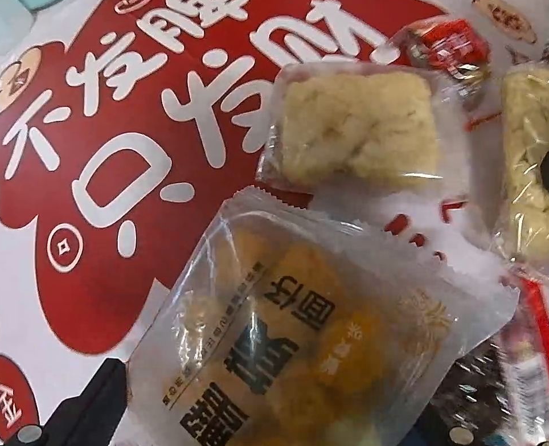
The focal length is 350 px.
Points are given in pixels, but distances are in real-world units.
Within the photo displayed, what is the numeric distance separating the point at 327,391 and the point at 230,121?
14.6 centimetres

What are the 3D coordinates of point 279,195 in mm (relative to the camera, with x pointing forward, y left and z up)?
(164, -2, 13)

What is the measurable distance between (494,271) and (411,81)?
3.75 inches

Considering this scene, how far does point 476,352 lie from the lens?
120mm

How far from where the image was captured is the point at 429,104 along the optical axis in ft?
0.457

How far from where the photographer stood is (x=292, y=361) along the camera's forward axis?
82 millimetres

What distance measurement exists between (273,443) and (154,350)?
4.8 cm

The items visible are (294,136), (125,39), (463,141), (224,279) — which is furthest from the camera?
(125,39)

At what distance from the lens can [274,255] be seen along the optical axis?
0.102 m

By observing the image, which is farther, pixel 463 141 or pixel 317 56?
pixel 317 56

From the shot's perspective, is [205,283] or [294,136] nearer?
[205,283]

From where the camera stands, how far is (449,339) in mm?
77

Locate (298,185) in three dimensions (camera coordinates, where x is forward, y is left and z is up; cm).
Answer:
(15.3, -1.0, 1.6)

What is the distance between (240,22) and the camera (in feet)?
0.679

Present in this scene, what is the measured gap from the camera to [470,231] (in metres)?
0.150

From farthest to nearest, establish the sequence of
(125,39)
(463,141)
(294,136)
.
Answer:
(125,39) > (463,141) > (294,136)

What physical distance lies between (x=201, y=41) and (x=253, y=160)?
10.1cm

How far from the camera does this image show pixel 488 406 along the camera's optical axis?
11.3 cm

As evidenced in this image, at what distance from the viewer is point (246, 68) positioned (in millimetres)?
192

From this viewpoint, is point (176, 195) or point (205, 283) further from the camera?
point (176, 195)

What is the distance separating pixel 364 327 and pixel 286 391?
0.082 feet

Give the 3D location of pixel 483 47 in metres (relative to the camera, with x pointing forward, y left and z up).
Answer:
(0.149, -0.115, 0.099)

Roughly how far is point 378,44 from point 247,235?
158 mm
